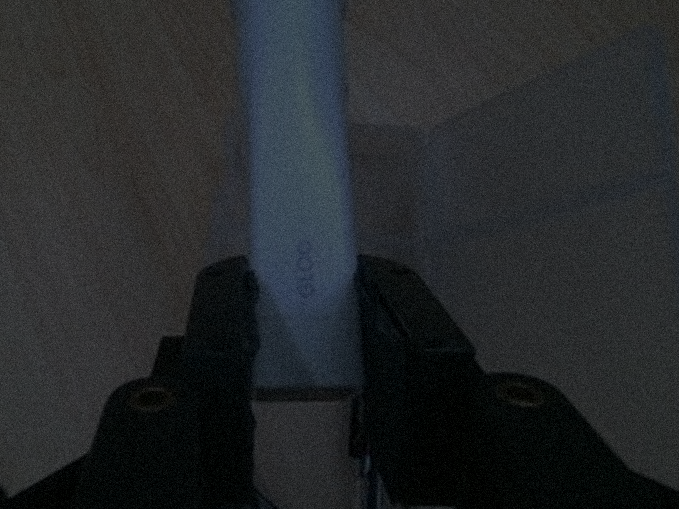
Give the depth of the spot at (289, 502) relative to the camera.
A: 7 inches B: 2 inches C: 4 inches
A
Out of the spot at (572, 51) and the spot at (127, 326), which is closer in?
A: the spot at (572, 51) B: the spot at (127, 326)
B
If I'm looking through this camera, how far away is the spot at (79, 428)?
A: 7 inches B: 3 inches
A
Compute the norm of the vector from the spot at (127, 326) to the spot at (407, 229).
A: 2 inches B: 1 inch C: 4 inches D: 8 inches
C
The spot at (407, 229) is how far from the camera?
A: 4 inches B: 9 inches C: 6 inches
B
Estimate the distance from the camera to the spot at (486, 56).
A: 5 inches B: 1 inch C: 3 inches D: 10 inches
D
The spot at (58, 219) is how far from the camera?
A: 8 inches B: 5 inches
A
